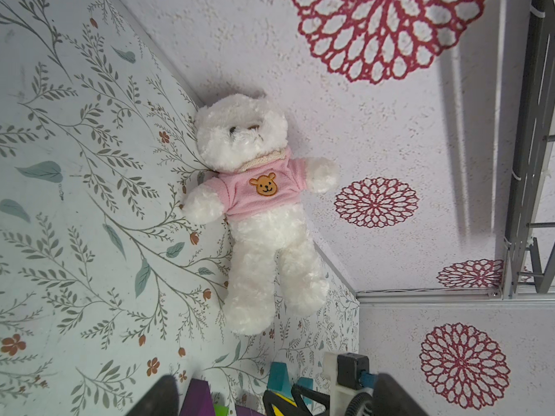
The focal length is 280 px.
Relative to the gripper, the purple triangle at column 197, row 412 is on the left.
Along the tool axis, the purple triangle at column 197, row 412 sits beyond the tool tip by 13.1 cm.
